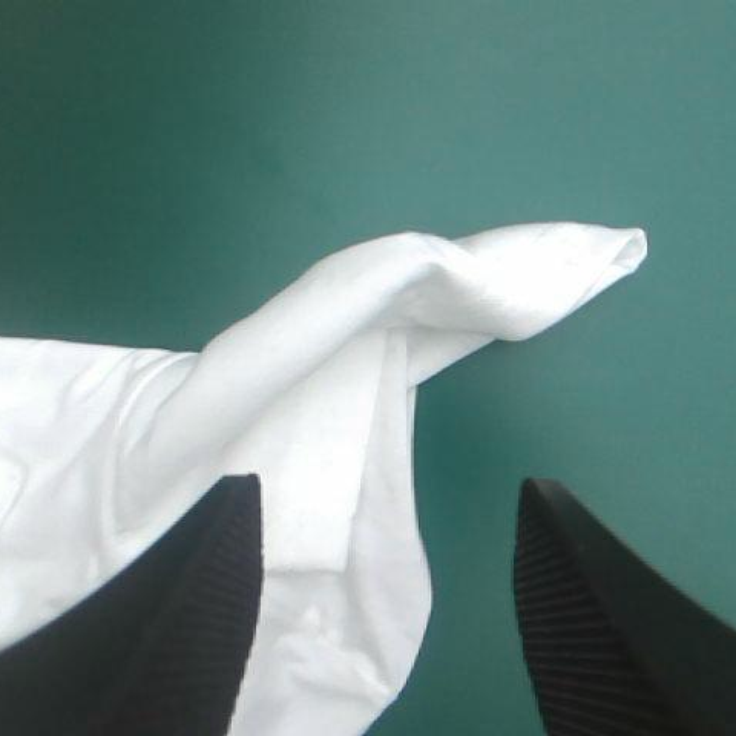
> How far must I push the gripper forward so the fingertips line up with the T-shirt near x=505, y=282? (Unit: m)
0.113
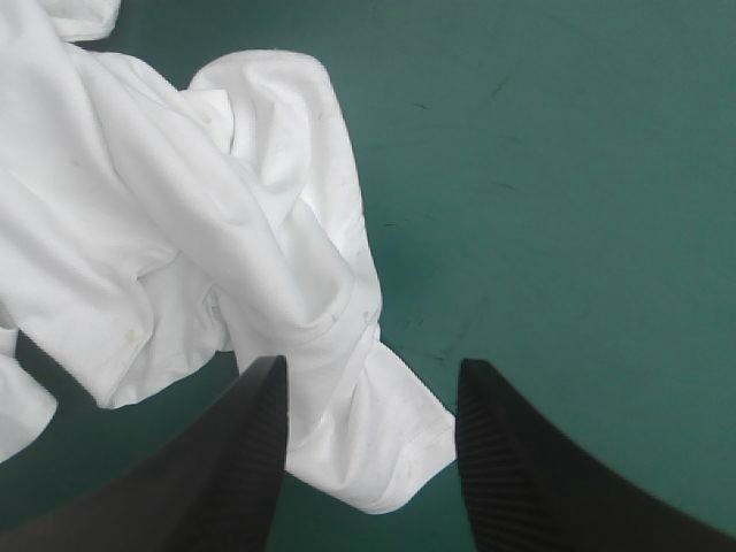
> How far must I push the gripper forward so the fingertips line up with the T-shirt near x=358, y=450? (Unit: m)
0.098
